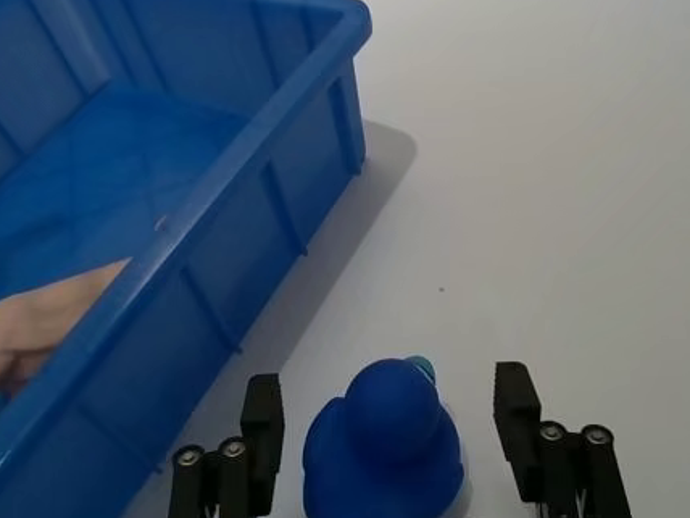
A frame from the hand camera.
Query: What's the camera depth reading for point column 145, row 4 in cm? Return JSON.
Result: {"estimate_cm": 28}
Query: What's the camera depth reading for the blue duck doll near column 381, row 442 in cm? Return JSON.
Result: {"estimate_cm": 16}
Query: What's the camera depth reading for point column 374, row 16 in cm? Return JSON.
Result: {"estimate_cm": 35}
Query: What's the camera depth reading for point column 266, row 446 in cm? Return JSON.
Result: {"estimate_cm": 15}
Query: What's the camera depth reading for point column 653, row 488 in cm? Return JSON.
Result: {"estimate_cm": 18}
Query: What's the camera depth reading for point column 360, row 499 in cm? Return JSON.
Result: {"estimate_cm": 17}
